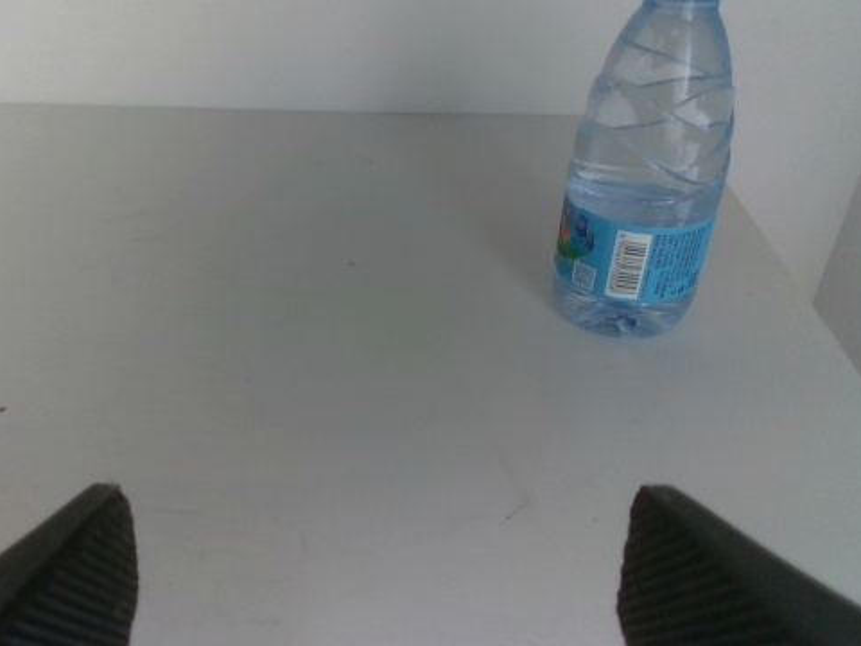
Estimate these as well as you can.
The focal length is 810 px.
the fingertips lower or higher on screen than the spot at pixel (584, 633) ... higher
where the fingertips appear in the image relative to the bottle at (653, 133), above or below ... below
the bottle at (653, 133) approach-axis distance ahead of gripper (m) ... 0.23
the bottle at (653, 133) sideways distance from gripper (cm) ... 12 to the right
